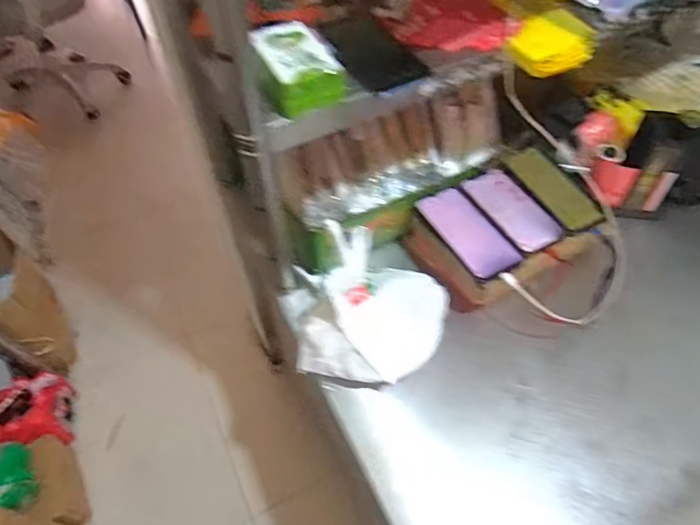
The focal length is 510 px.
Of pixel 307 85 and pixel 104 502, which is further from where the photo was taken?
pixel 104 502

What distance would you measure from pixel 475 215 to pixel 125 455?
115.9cm

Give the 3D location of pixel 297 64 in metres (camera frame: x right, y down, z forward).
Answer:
(-0.054, -0.203, 0.522)

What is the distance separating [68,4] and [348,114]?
1691mm

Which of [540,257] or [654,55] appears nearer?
[540,257]

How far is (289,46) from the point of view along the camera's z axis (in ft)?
1.750

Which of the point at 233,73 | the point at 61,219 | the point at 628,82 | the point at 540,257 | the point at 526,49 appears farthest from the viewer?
the point at 61,219

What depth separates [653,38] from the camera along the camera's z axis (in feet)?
3.367

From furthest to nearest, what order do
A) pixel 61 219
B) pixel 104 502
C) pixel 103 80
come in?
pixel 103 80 > pixel 61 219 > pixel 104 502

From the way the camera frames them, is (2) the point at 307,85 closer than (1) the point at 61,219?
Yes

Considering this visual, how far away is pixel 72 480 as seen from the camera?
1267 mm

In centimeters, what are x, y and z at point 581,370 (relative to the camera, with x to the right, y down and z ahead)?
(31.1, 14.5, 68.5)

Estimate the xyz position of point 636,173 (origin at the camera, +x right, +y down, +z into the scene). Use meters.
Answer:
(0.437, -0.135, 0.776)

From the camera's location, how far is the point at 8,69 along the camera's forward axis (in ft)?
6.062

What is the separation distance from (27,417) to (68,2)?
1369mm

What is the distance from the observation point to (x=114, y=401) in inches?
54.64

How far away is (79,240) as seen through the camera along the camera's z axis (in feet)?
5.651

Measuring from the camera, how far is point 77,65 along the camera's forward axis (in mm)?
1973

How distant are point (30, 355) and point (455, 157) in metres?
1.218

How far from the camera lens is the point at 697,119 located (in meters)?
0.722

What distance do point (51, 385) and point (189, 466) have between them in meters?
0.407

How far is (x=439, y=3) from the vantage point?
0.614 metres

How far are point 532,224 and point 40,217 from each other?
1675mm
